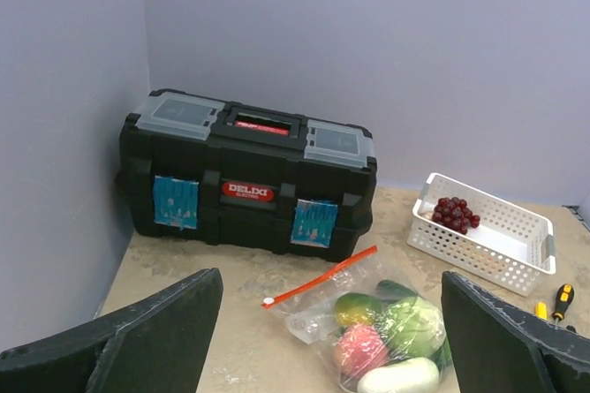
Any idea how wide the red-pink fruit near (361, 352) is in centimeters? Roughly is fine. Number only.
7
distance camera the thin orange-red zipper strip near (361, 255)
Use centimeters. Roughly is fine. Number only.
71
